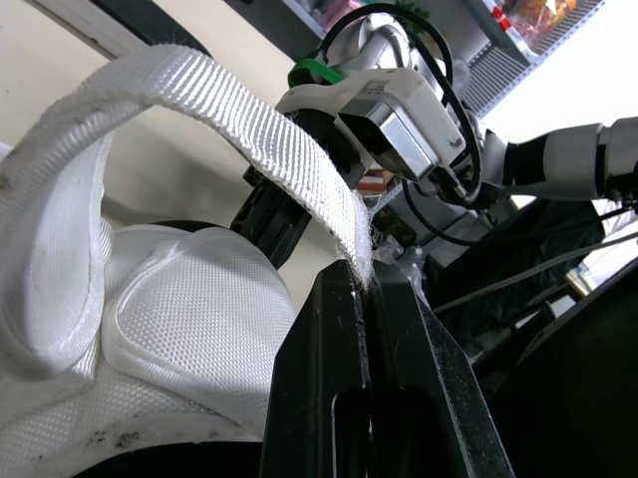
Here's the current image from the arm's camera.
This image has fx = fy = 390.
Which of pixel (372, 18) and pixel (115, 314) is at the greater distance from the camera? Pixel (372, 18)
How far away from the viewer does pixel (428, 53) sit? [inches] About 9.5 inches
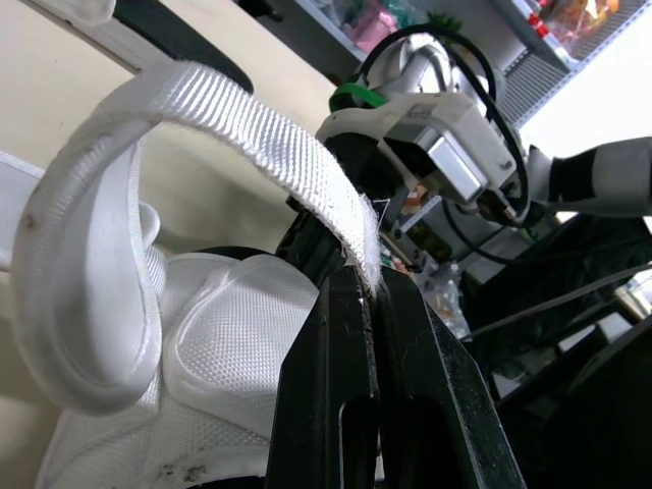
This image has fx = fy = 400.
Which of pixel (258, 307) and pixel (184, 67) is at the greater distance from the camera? Pixel (258, 307)
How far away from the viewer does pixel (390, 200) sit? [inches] About 8.2 inches
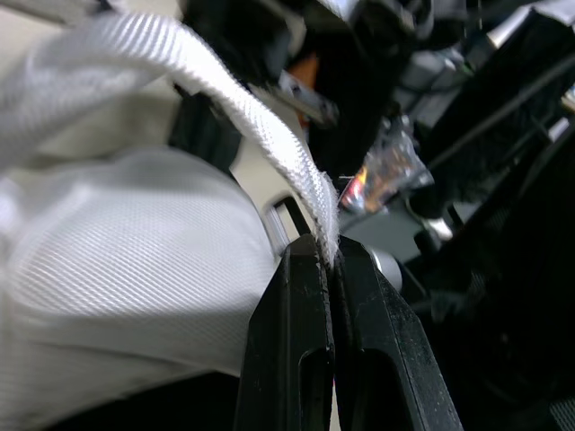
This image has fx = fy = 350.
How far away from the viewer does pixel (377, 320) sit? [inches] About 2.4 inches
